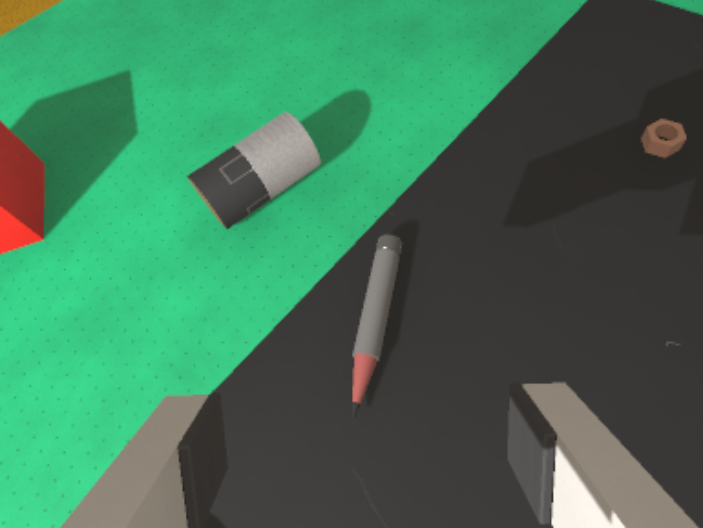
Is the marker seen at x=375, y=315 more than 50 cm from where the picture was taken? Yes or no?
No.
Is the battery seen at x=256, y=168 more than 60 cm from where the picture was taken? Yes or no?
No.
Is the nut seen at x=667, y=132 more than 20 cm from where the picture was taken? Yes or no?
Yes.
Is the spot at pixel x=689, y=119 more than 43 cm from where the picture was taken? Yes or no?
No.
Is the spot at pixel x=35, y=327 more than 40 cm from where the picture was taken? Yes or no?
No.
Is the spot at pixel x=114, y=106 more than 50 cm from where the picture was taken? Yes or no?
No.
